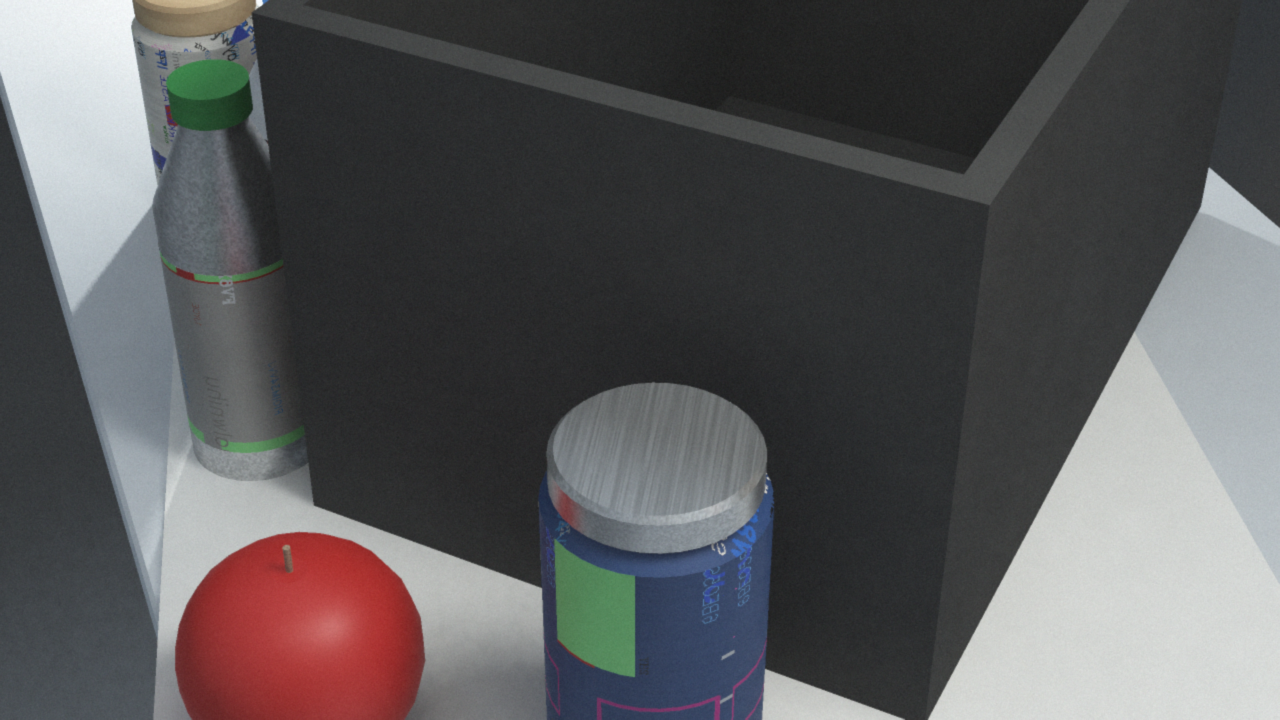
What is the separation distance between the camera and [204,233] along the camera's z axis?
757 millimetres

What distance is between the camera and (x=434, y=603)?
2.537 ft

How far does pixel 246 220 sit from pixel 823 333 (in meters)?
0.238

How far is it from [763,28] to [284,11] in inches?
15.82

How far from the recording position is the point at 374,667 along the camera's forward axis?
668 mm

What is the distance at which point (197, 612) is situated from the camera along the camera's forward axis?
26.61 inches

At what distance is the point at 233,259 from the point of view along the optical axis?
76.4cm

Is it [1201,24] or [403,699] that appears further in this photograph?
[1201,24]

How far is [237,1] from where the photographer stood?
924 mm

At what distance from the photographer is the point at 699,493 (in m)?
0.603

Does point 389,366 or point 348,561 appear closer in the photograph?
point 348,561

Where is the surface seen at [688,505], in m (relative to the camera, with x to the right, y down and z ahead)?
(0.014, 0.043, 0.599)

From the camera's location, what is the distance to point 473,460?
0.758 meters

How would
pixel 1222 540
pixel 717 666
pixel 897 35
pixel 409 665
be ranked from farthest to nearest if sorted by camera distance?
pixel 897 35 > pixel 1222 540 > pixel 409 665 > pixel 717 666

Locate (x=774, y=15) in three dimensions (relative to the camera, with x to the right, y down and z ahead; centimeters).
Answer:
(6.8, -17.4, 103.2)

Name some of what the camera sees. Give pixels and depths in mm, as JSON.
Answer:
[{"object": "bottle", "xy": [227, 279], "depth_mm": 769}]

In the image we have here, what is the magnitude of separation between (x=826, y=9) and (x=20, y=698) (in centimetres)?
99.0

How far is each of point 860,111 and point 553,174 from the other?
0.409 m
